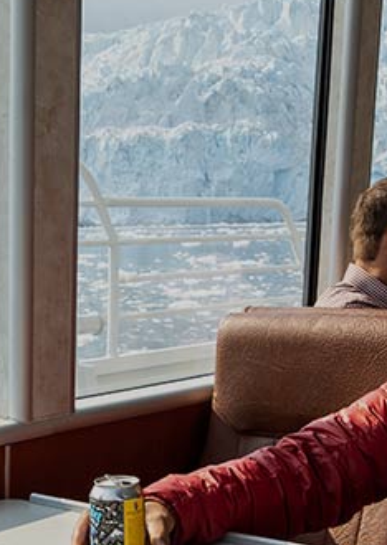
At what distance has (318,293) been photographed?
406cm

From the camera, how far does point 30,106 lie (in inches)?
110

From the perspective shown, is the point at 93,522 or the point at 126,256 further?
the point at 126,256

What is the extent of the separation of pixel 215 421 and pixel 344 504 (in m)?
0.89

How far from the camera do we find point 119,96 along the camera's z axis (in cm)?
470

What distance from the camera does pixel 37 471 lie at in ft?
9.30

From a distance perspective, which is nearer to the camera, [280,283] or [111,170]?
[111,170]

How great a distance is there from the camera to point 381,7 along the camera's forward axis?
4015 millimetres

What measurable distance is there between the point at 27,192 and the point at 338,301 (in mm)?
1073

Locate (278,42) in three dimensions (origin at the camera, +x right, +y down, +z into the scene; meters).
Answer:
(0.32, -0.86, 4.47)

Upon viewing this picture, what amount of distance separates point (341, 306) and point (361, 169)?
816 mm

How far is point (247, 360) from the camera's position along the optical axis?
3.01 meters

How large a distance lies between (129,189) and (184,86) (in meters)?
0.72

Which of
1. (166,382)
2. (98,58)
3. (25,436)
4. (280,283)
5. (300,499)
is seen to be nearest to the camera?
(300,499)

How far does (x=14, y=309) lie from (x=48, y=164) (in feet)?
1.18

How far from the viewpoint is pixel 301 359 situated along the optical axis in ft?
9.54

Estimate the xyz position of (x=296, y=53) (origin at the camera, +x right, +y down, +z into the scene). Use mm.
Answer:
(362, -754, 4113)

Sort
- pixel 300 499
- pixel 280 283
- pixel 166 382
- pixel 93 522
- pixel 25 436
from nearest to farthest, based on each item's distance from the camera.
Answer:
pixel 93 522, pixel 300 499, pixel 25 436, pixel 166 382, pixel 280 283

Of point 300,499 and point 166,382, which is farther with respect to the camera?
point 166,382

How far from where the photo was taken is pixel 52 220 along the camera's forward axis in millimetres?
2854

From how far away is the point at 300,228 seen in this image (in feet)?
13.7

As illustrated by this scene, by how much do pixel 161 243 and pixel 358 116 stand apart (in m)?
2.07

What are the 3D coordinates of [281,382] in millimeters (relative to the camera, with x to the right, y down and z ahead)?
(228, 283, 2943)
